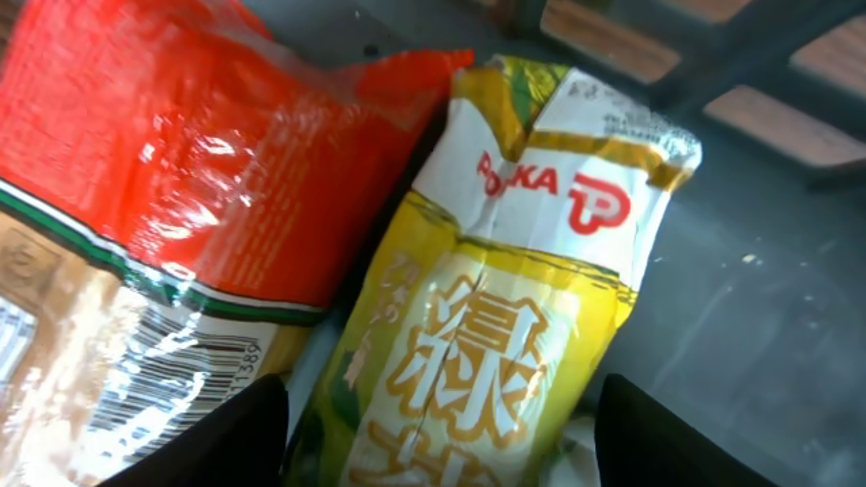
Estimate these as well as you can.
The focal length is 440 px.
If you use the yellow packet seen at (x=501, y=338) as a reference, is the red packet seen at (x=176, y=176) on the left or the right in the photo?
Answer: left
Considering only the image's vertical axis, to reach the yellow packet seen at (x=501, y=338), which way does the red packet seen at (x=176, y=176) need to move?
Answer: down
